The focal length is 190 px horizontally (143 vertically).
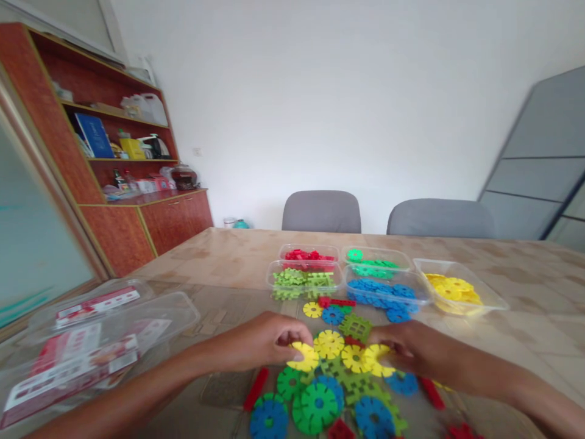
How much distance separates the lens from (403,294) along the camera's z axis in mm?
397

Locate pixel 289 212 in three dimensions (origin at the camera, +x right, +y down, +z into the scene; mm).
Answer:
(-16, -48, 1040)

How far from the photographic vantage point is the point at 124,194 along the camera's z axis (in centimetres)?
141.2

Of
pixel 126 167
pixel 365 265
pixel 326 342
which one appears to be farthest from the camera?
pixel 126 167

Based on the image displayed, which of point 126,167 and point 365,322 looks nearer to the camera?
point 365,322

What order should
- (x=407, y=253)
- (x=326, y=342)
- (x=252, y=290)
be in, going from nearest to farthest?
(x=326, y=342), (x=252, y=290), (x=407, y=253)

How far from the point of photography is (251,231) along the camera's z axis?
2.551 feet

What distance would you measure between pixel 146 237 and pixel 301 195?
108.7 centimetres

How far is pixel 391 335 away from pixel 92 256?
1901 millimetres

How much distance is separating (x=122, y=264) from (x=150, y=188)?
2.631 ft

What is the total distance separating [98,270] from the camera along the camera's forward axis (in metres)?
1.437

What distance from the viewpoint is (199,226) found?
70.70 inches

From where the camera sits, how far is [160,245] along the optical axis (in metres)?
1.365

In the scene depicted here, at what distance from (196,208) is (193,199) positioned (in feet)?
0.391

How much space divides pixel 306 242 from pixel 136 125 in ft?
5.980

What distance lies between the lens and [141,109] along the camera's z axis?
143.4 centimetres

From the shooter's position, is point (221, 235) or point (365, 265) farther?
point (221, 235)

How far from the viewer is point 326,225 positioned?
1019mm

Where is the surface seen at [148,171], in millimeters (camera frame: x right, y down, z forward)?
(-1209, -539, 1629)

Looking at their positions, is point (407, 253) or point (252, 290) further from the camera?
point (407, 253)

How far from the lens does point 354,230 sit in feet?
3.300

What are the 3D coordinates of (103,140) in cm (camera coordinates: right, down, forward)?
(-114.5, -63.6, 117.2)

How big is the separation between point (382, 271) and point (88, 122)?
1.783 m
